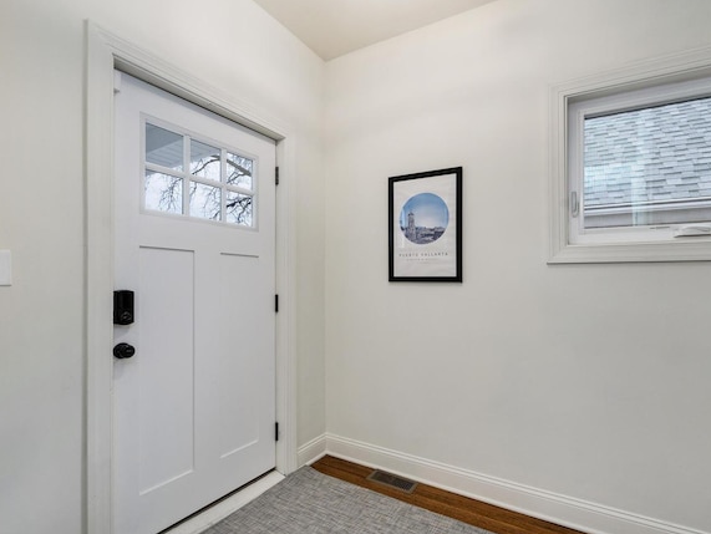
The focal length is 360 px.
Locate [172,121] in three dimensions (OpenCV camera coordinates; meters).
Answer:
(-0.86, -0.68, 1.75)

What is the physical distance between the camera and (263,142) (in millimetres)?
2207

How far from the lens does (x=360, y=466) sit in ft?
7.59

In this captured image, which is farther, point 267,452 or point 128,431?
point 267,452

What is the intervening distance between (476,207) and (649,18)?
1121mm

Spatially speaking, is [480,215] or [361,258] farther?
[361,258]

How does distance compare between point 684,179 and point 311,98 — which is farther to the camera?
point 311,98

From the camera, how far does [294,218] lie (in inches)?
90.4

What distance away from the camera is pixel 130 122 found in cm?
159

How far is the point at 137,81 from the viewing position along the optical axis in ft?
5.33

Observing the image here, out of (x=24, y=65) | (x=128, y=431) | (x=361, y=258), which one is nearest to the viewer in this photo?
(x=24, y=65)

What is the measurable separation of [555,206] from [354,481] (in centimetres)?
193

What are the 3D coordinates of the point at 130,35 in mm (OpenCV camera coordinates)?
(-919, -945, 1536)

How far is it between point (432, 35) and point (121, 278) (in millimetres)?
2139

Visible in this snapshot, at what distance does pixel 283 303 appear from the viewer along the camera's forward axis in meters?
2.23

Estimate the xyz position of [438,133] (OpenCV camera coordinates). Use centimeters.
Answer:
(50, -79, 216)

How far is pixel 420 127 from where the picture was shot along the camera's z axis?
222 centimetres

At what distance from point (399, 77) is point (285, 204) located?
1079 mm

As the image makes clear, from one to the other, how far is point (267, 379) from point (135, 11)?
1880 millimetres

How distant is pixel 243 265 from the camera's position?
2061 millimetres

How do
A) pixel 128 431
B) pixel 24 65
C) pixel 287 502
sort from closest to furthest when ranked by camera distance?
pixel 24 65, pixel 128 431, pixel 287 502

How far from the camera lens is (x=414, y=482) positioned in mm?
2115

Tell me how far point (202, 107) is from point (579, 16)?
1.95m
